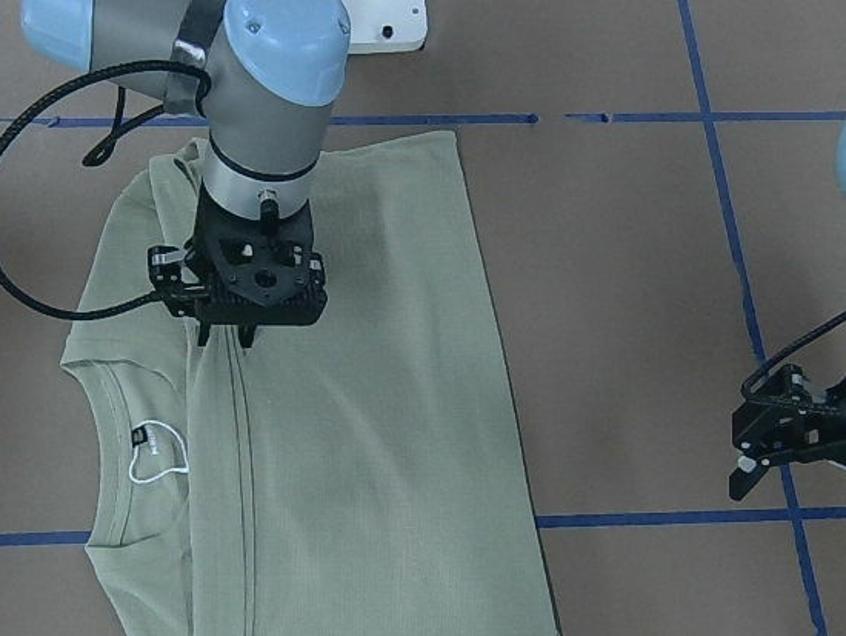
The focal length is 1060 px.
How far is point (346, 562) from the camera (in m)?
0.808
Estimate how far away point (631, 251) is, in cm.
95.6
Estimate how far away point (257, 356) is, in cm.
88.7
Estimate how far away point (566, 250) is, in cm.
95.5
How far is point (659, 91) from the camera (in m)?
1.033
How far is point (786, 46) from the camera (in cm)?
106.6
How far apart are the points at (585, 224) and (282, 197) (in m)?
0.361
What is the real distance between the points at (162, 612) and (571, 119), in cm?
59.0
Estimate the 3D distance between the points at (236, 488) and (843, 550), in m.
0.485
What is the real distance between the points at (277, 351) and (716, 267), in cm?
40.5
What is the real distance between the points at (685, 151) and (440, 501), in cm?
43.3
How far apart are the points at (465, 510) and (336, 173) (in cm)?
32.5
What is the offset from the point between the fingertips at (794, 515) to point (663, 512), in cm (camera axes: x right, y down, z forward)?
-5.3, 1.3, 13.0
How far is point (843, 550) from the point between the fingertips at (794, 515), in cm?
15.7
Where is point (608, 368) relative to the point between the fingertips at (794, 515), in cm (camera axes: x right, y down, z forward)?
-8.5, -10.3, 18.6
